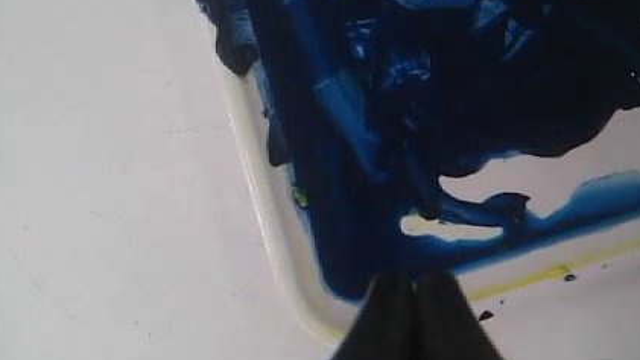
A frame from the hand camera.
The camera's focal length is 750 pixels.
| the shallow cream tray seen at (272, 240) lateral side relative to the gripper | left |
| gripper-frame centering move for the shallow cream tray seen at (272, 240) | left 1.9 in; down 2.3 in |
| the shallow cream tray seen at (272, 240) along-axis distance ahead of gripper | 5.3 in |
